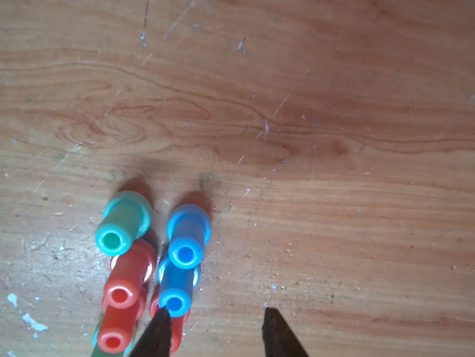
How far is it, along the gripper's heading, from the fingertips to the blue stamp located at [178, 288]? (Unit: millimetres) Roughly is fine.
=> 27
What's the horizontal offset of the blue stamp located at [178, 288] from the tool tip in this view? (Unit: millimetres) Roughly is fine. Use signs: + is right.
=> -22
